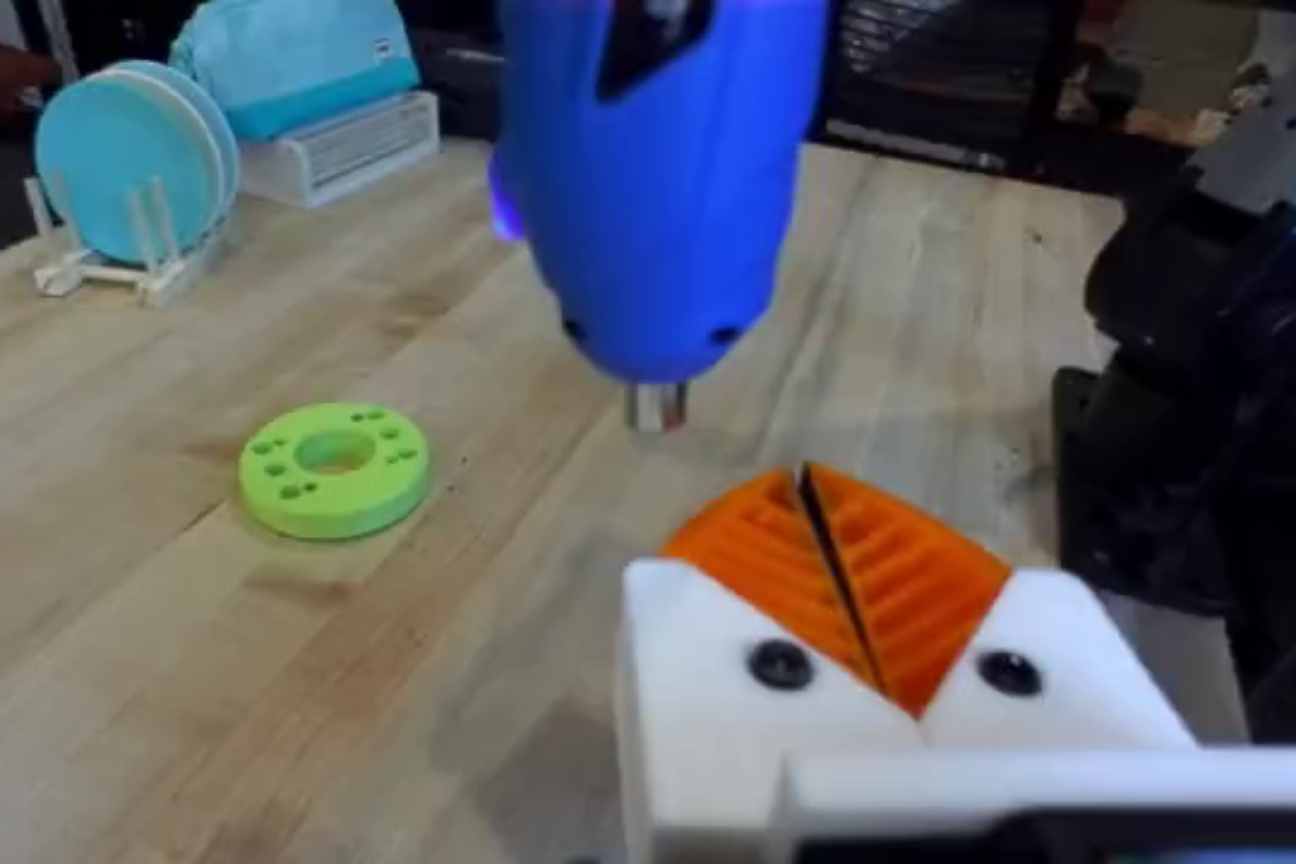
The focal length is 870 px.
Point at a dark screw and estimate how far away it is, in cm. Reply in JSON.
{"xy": [778, 658], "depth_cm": 11.9}
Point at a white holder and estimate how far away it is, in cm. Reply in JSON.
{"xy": [171, 272], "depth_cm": 57.4}
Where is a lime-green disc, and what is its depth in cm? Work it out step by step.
Position in the image: (337, 459)
Edges: (238, 471), (428, 471)
Size in the image = 428 - 238 = 190 px
True size ~ 8.8 cm
Depth = focal length * true size / size in the image = 870 * 8.8 / 190 = 40.3 cm
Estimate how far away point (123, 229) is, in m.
0.590
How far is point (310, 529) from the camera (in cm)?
39.7
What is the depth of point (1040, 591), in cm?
13.2
